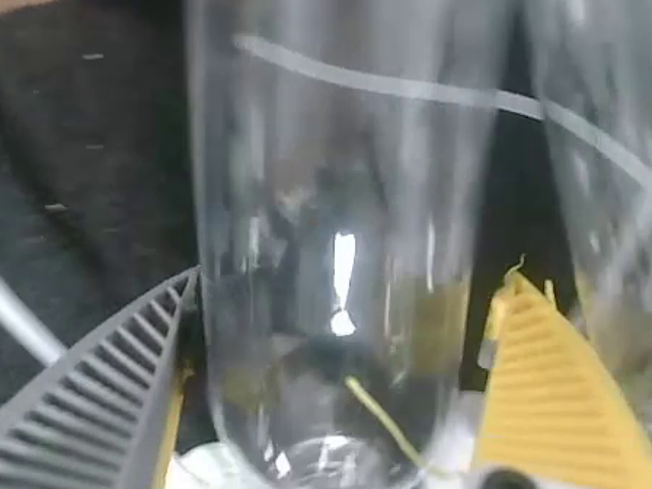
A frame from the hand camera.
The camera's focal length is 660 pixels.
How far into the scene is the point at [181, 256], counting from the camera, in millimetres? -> That's 132 mm.
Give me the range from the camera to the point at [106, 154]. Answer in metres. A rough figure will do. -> It's about 0.12 m away.
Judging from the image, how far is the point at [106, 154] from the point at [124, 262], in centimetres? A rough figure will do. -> Approximately 2 cm.
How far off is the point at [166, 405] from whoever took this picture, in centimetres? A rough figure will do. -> About 10 cm.
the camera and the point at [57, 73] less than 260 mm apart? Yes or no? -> yes
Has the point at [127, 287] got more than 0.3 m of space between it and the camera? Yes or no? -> no
